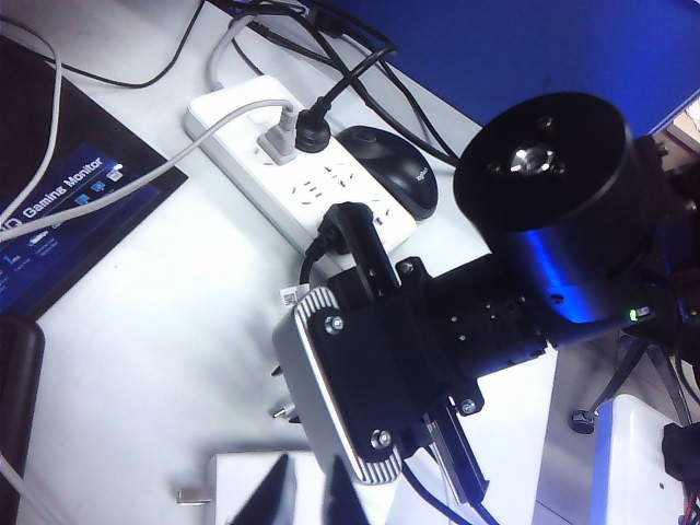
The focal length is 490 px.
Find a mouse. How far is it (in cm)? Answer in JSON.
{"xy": [388, 168], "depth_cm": 42.1}
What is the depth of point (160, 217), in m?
0.345
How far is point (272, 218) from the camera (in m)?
0.370
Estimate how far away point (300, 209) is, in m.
0.360
